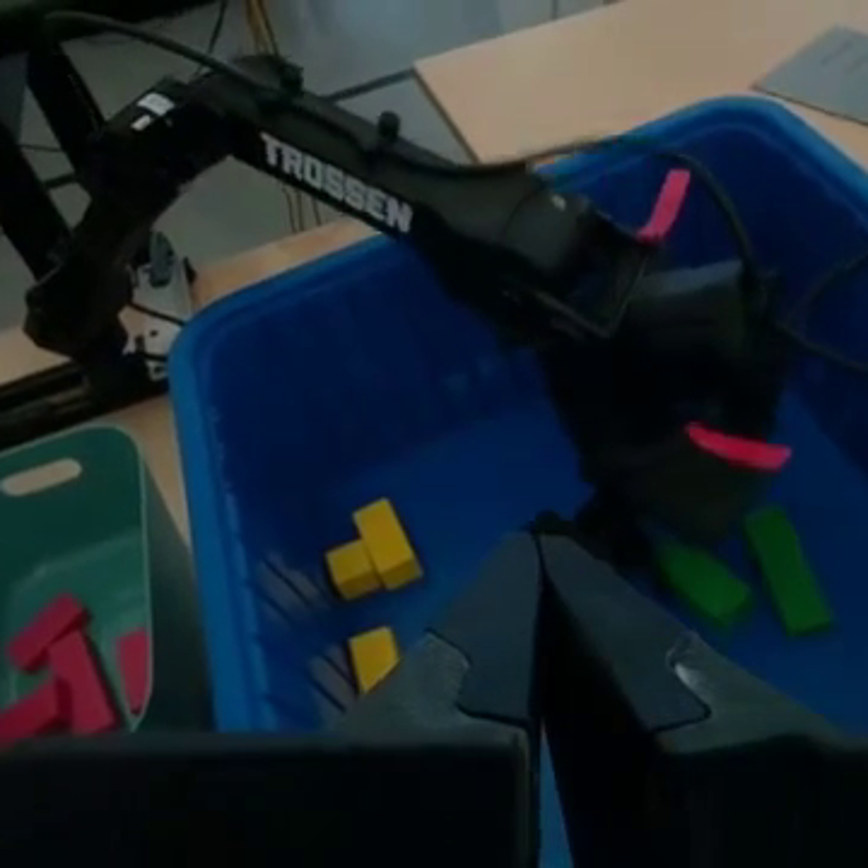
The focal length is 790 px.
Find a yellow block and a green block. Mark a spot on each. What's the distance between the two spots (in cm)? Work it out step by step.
Yellow block: pixel (391, 553), depth ≈ 58.1 cm
Green block: pixel (772, 534), depth ≈ 54.9 cm
Gap in the image plane ≈ 27.1 cm
Depth gap = 58.1 - 54.9 = 3.2 cm
Straight-line distance = √(gap in the image plane² + depth gap²) = √(27.1² + 3.2²) = 27.3 cm
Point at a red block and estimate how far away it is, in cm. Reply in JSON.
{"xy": [63, 616], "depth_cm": 60.2}
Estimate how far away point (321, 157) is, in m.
0.416
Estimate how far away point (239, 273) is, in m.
0.875
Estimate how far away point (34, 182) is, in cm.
99.4
